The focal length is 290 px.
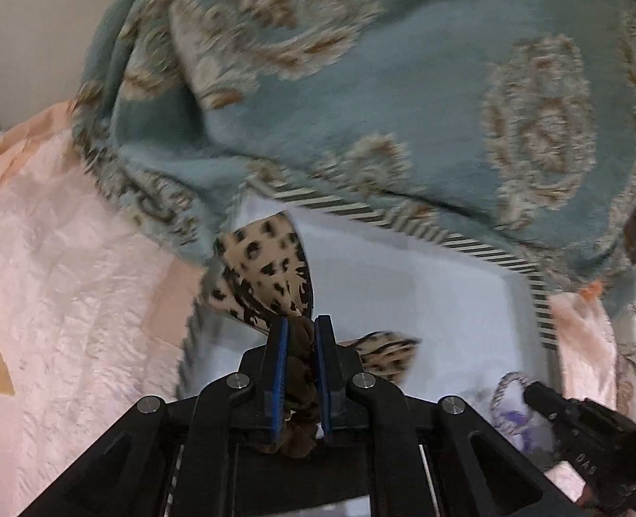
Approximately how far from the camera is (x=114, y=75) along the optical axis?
0.166 metres

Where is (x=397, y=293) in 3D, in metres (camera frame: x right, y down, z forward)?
(0.065, 0.028, 0.229)

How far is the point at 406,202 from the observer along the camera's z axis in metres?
0.256

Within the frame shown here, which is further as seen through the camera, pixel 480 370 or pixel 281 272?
pixel 480 370

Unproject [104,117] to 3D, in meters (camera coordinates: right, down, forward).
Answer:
(-0.190, -0.126, 0.184)

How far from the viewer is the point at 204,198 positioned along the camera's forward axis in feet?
0.715

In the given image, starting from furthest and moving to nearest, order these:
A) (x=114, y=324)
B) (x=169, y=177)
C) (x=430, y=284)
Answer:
(x=430, y=284) > (x=169, y=177) > (x=114, y=324)

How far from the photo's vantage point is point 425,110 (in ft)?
0.718

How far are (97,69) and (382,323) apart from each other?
0.326 m

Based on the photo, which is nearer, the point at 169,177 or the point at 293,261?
the point at 293,261

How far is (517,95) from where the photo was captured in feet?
0.654

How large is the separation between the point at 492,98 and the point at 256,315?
0.270m

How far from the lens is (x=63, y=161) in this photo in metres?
0.194

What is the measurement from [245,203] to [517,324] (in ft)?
0.993

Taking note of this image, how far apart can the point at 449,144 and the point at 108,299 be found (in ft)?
0.997

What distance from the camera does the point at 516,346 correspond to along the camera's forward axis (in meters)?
0.242

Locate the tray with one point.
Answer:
(467, 243)

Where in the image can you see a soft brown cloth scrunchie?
(297, 429)

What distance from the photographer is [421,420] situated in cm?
6.8
